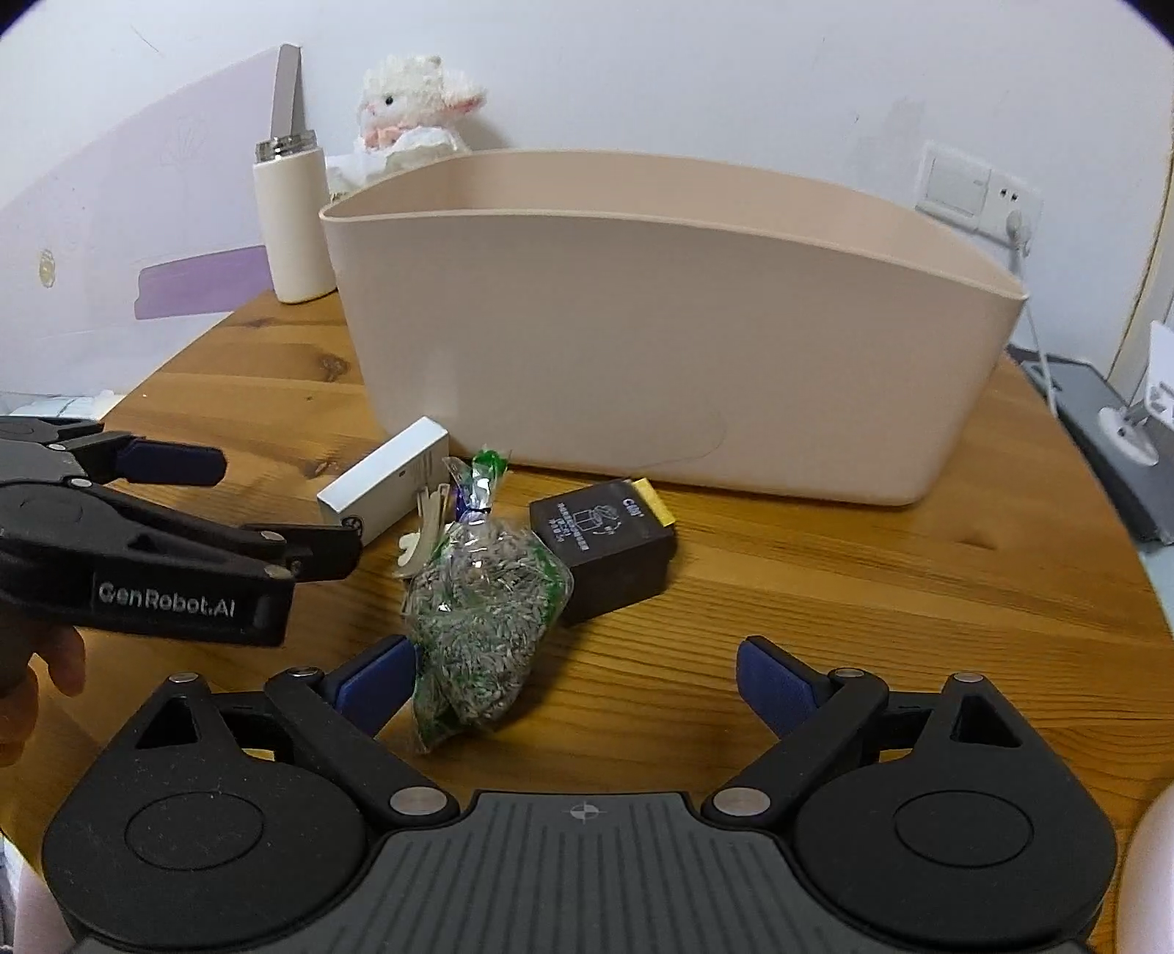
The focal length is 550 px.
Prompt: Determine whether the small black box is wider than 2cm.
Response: Yes.

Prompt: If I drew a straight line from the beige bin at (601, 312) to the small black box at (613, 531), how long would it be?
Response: Best guess: 7.4cm.

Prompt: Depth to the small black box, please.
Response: Maybe 18.1cm.

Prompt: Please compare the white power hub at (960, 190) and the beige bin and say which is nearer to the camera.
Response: the beige bin

